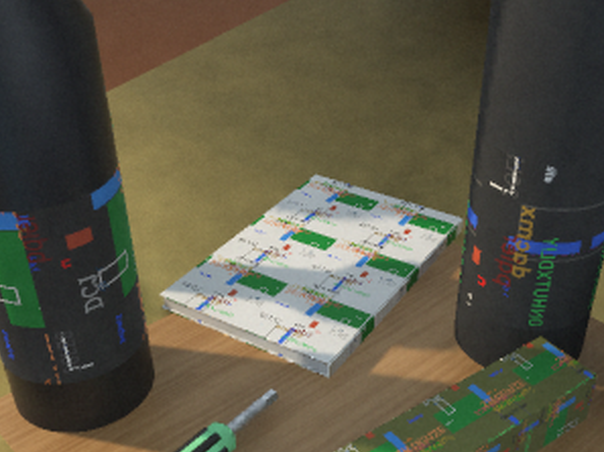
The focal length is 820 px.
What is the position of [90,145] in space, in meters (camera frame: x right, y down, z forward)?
(-0.105, -0.039, 0.416)

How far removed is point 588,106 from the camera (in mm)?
423

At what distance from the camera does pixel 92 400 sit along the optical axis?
1.582 ft

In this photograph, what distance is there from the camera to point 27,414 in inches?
19.51

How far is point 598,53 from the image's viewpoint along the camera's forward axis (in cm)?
40.8

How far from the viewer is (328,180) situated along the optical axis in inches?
28.59

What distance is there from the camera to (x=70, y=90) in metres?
0.395

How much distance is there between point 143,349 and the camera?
50.4 cm

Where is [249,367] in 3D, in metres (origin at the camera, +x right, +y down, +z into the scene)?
(-0.035, 0.094, 0.538)

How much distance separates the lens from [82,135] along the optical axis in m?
0.410

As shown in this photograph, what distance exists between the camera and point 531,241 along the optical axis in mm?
469
